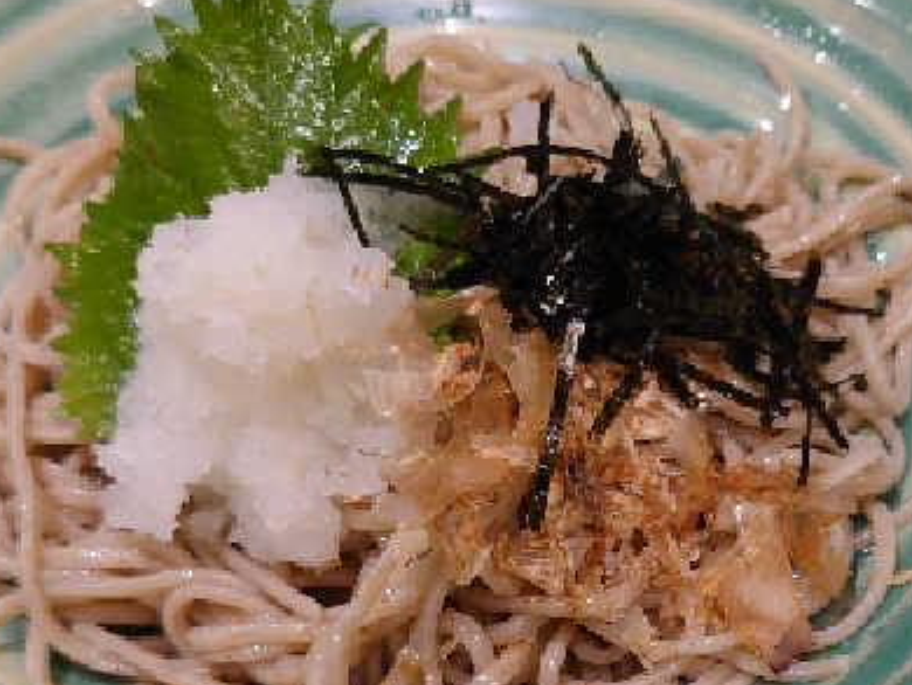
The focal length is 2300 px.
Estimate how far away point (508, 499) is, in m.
0.315
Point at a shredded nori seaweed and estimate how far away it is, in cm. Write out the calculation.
Position in the image: (613, 274)
Edge pixels: (319, 150), (828, 389)
Span in the image = sqrt((828 - 319)^2 + (389 - 150)^2) = 562 px
True span ≈ 7.9 cm
Distance from the camera = focal length * true span / span in the image = 2300 * 7.9 / 562 = 32.3 cm
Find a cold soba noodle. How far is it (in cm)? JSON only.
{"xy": [445, 515], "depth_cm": 31.5}
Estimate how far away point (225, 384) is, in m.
0.318
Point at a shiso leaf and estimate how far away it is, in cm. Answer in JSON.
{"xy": [223, 146], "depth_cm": 33.9}
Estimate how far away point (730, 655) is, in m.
0.314
